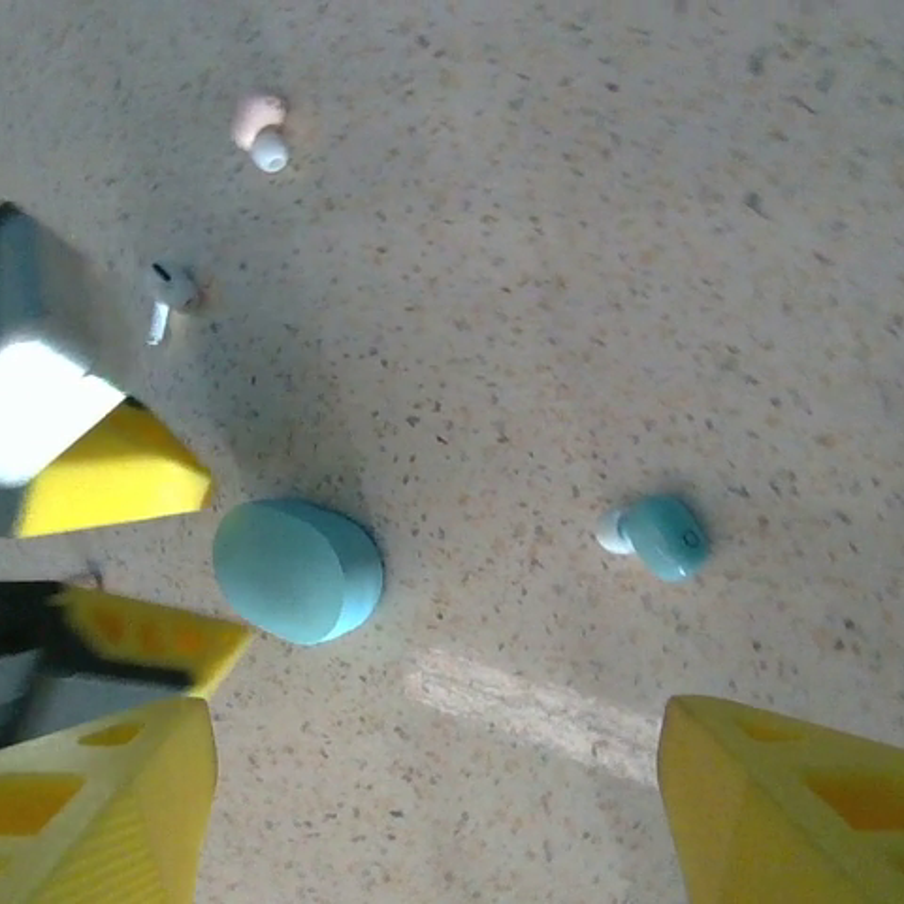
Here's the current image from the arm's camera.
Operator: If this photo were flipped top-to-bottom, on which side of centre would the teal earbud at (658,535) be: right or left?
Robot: Right.
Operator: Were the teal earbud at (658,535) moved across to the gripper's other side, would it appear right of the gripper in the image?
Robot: No.
